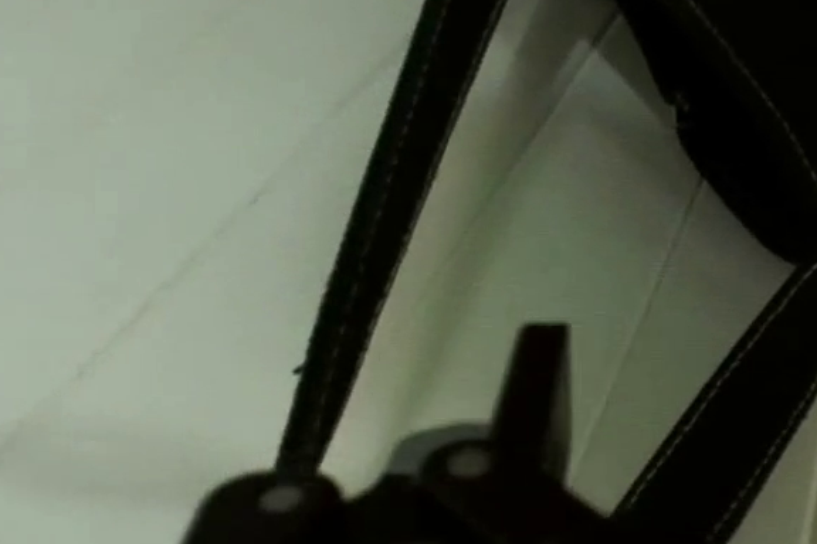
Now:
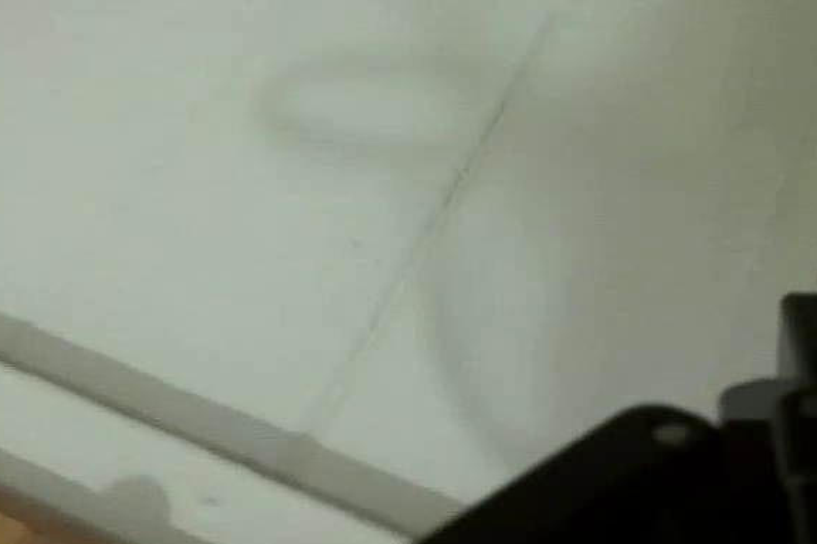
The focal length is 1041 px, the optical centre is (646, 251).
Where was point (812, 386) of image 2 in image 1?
on the gripper
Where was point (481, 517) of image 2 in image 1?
on the gripper
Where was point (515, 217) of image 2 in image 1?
[139, 386]
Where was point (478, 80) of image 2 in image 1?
[131, 285]
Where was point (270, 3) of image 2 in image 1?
out of view
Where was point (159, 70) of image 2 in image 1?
out of view
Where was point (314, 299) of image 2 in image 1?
out of view
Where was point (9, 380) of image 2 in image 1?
out of view
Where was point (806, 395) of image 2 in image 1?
on the gripper
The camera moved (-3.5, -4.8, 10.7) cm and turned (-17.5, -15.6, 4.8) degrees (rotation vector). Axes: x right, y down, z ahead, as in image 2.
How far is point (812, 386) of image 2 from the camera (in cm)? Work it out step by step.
In image 1: it moves with the camera, so can't triangulate
Depth ≈ 13.3 cm
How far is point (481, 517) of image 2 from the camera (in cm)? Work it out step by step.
In image 1: it moves with the camera, so can't triangulate
Depth ≈ 10.5 cm
